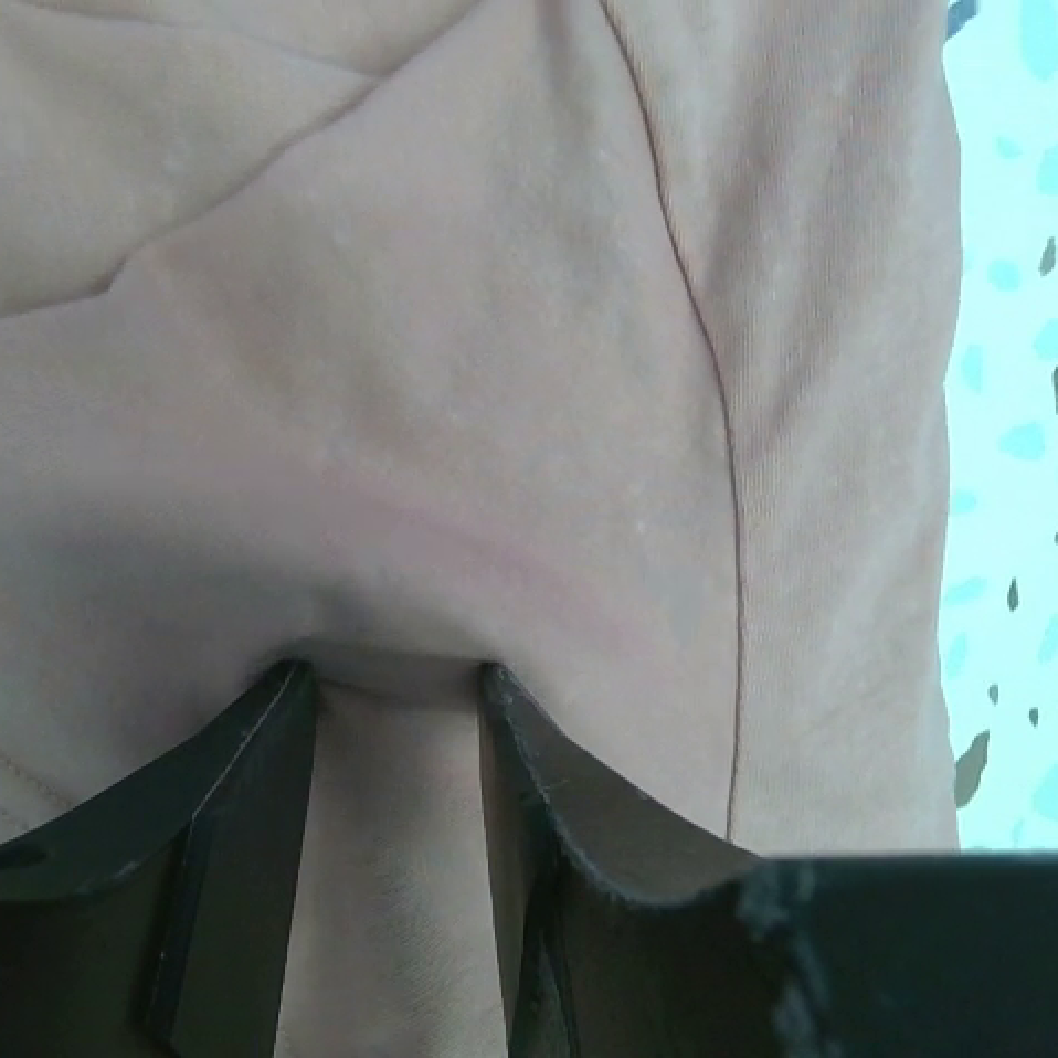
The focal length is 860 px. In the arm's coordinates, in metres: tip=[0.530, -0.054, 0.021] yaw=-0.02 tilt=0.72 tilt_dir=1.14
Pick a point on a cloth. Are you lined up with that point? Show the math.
Cloth: at (184, 343)
Spot straight below the gripper: (382, 667)
Gap right in the image ≈ -0.032 m
Gap up in the image ≈ 0.056 m
Image right, in the arm's axes = (cos(yaw), sin(yaw)) = (cos(-0.02), sin(-0.02)) = (1.000, -0.020)
Image up, in the arm's axes = (-sin(yaw), cos(yaw)) = (0.020, 1.000)
Move = gap right · image right + gap up · image up = -0.032 · (1.000, -0.020) + 0.056 · (0.020, 1.000) = (-0.031, 0.057) m
New position = tip + move = (0.530, -0.054) + (-0.031, 0.057) = (0.499, 0.003) m
Distance to move = √((-0.031)² + 0.057²) = 0.065 m
Lined up (within 0.02 m)? 0.065 ≥ 0.02, so no
